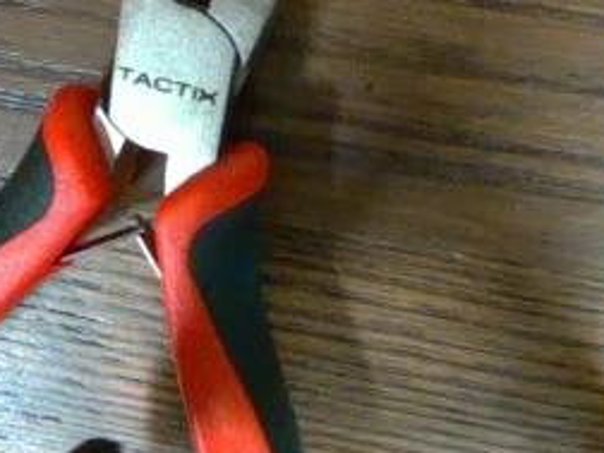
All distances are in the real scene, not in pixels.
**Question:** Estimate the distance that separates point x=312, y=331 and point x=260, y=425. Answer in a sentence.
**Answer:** Measured in 3D, the distance from point x=312, y=331 to point x=260, y=425 is 1.4 centimetres.

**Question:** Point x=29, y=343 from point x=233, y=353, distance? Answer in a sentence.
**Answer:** The distance separating point x=29, y=343 and point x=233, y=353 is roughly 3.2 centimetres.

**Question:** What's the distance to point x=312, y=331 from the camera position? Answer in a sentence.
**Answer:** In this image, the depth of point x=312, y=331 is roughly 9.5 centimetres.

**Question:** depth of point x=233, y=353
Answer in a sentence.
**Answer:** The camera depth at point x=233, y=353 is 8.4 centimetres.

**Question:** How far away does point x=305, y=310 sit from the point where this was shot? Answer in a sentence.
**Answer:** The estimated depth of point x=305, y=310 from the camera is 9.4 centimetres.

